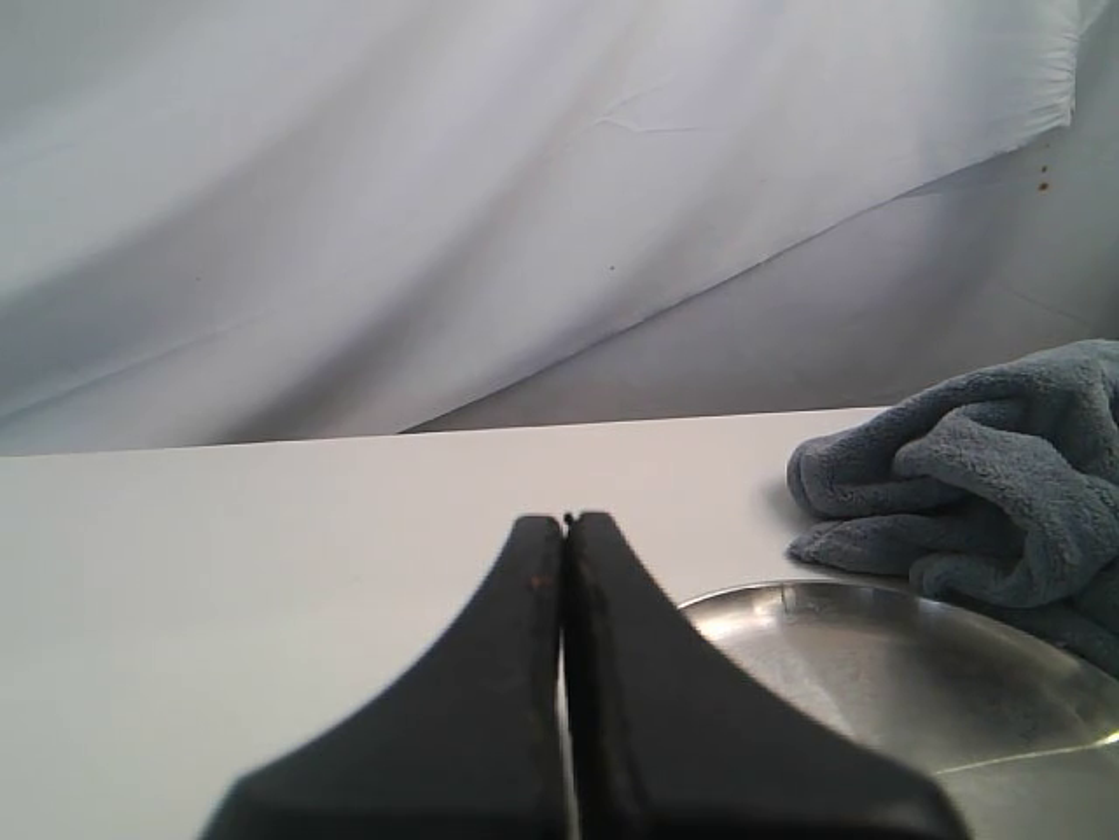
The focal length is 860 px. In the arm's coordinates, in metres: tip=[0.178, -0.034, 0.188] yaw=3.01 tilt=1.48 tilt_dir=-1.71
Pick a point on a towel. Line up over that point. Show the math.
Towel: pixel (976, 489)
Where the gripper would land: below the image
Error right in the image: about 0.149 m
Error up in the image: about 0.169 m
Image right, in the arm's axes = (cos(yaw), sin(yaw)) = (cos(3.01), sin(3.01)) = (-0.991, 0.131)
Image up, in the arm's axes = (-sin(yaw), cos(yaw)) = (-0.131, -0.991)
Move = error right * image right + error up * image up = 0.149 * (-0.991, 0.131) + 0.169 * (-0.131, -0.991) = (-0.170, -0.148) m
Target = tip + move = (0.178, -0.034) + (-0.170, -0.148) = (0.008, -0.182) m
Distance to move = sqrt((-0.170)^2 + (-0.148)^2) = 0.225 m
Lined up to begin with (within 0.02 m)? 0.225 >= 0.02, so no
